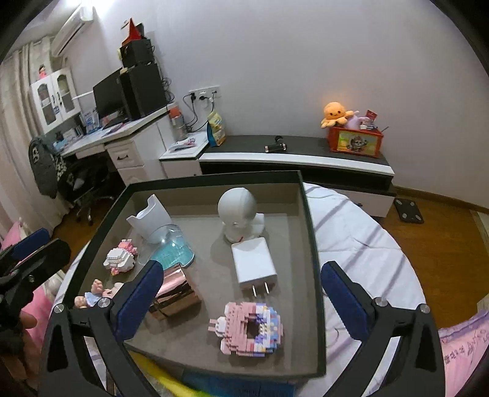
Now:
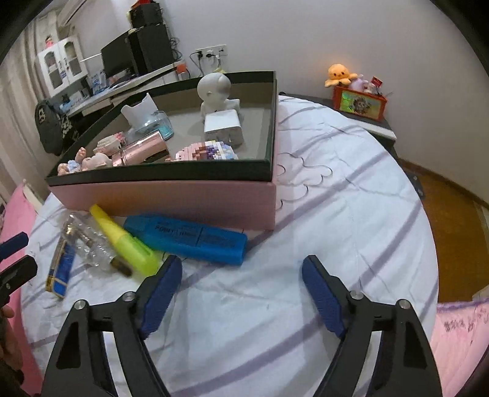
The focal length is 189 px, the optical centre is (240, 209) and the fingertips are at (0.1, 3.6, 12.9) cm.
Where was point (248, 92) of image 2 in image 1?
[267, 194]
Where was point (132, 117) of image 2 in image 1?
[141, 230]
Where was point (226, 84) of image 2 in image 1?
[251, 206]
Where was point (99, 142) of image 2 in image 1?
[109, 256]
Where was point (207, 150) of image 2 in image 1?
[255, 317]
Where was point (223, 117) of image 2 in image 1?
[255, 254]
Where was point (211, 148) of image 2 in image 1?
[260, 317]
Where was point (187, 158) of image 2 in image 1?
[236, 326]
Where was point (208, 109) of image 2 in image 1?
[232, 234]
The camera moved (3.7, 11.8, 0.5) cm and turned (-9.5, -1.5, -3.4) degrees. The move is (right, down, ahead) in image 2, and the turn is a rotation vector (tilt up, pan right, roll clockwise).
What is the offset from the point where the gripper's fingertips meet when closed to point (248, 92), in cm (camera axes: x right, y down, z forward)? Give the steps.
Match in image 1: (267, 194)
Lens distortion: too large to triangulate
Depth by eye ~ 24.9 cm
Right of the camera ~ 1.2 cm
Down from the camera ~ -17.8 cm
Offset = (right, down, depth) - fingertips = (1.2, -17.8, 24.9) - (0.1, 3.6, 12.9) = (1.1, -21.4, 12.0) cm
Between the fingers? no
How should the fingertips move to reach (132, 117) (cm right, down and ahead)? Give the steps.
Match in image 1: (141, 230)
Lens distortion: too large to triangulate
Depth by eye ~ 22.3 cm
Right of the camera ~ -16.2 cm
Down from the camera ~ -13.7 cm
Offset = (right, down, depth) - fingertips = (-16.2, -13.7, 22.3) - (0.1, 3.6, 12.9) = (-16.3, -17.3, 9.4) cm
Between the fingers? no
